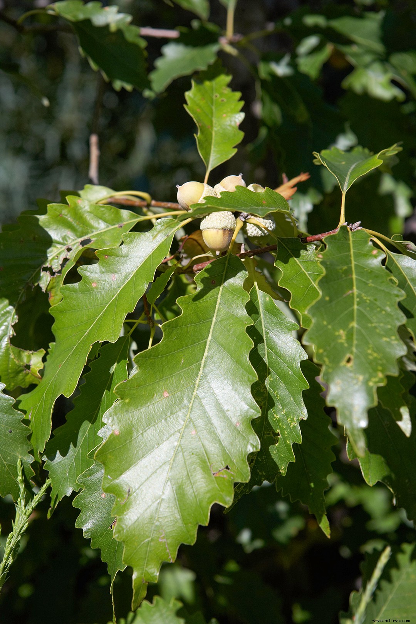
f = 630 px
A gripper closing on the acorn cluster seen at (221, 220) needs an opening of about 4.7 centimeters.
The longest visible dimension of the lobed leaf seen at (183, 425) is 14.4 centimeters.
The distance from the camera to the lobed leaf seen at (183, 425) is 25.3 centimeters.
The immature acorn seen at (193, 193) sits 30.1 centimeters from the camera.
